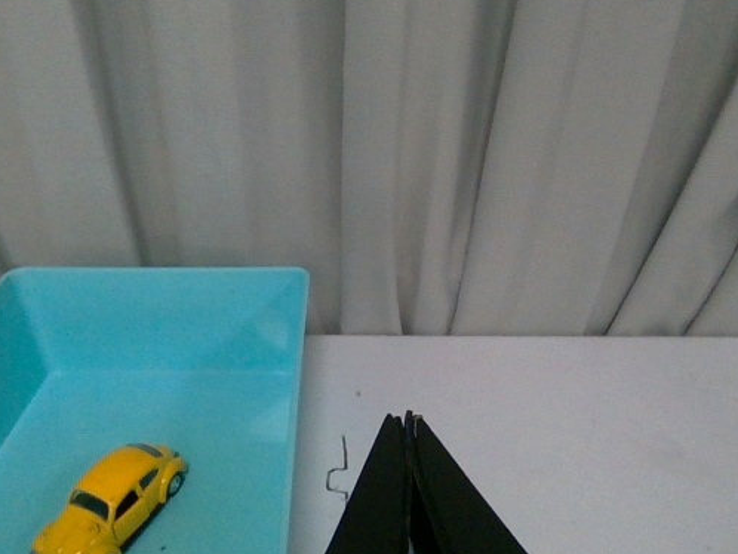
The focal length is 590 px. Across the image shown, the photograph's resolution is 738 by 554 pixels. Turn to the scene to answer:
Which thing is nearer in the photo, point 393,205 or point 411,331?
point 393,205

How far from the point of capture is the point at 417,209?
498 millimetres

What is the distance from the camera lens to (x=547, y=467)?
445mm

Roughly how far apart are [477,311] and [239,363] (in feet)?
0.74

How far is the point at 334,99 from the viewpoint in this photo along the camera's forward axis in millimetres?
446

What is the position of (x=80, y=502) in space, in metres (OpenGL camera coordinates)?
(-0.175, -0.138, -0.346)

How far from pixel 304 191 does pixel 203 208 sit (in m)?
0.08

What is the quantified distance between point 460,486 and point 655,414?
1.583 feet

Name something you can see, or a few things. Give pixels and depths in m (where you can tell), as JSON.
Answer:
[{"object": "teal bin", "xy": [300, 374]}, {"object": "beetle", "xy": [108, 514], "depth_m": 0.340}]

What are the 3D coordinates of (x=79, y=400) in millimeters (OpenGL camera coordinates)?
(-240, -103, -474)

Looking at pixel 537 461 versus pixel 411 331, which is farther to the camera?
pixel 411 331

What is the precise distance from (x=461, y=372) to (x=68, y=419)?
0.33 m

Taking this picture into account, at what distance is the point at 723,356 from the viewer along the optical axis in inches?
22.31

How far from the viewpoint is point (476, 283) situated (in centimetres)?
53.8

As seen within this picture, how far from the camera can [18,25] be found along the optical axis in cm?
38.8

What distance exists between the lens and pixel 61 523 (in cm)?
33.9

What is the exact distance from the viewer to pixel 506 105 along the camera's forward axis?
440 mm
